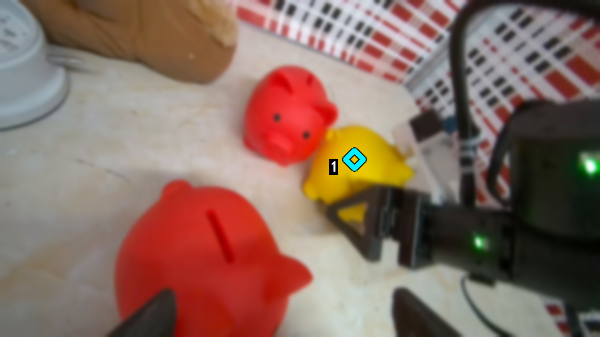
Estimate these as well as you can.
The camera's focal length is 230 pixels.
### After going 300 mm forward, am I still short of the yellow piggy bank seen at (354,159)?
No.

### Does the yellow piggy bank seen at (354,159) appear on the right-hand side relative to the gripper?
Yes.

